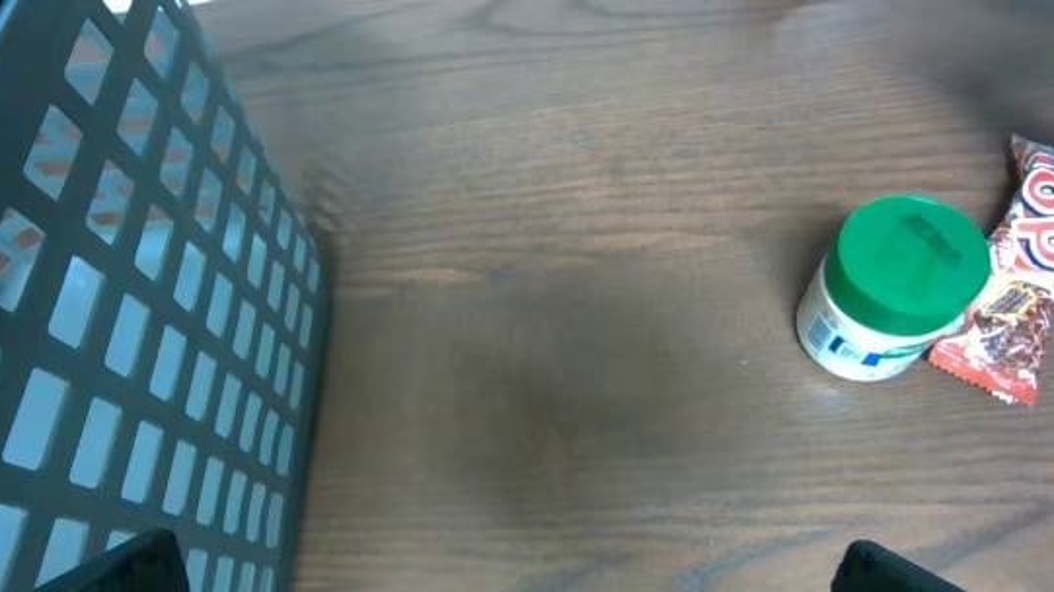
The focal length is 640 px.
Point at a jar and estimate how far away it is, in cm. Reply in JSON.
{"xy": [899, 281], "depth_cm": 28.6}
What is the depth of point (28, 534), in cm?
16.2
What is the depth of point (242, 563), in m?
0.279
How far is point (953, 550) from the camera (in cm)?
31.4
